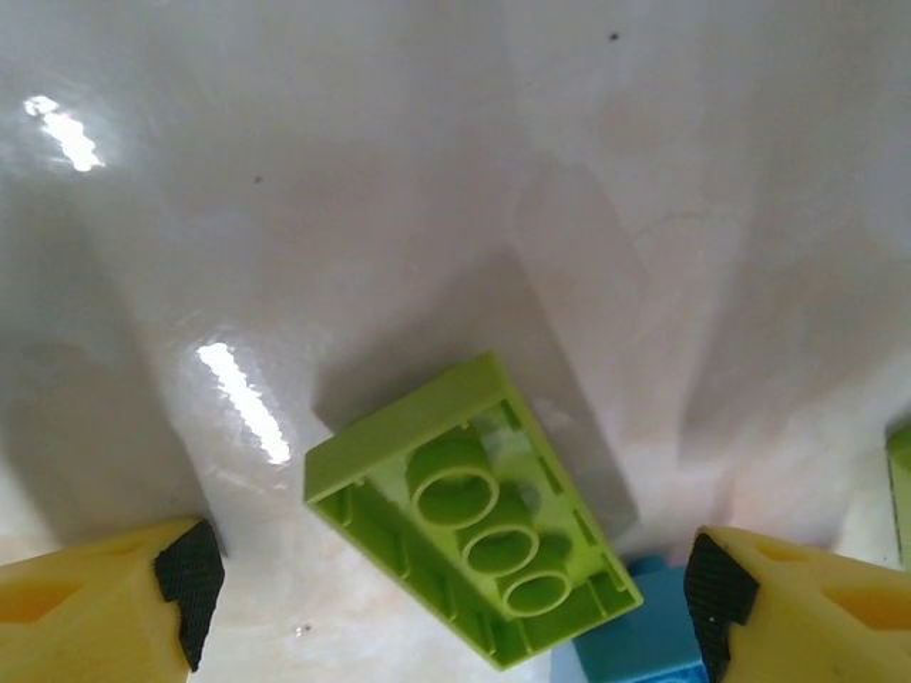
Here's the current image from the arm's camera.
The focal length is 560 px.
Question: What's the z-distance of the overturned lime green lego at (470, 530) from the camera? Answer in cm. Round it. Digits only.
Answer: 9

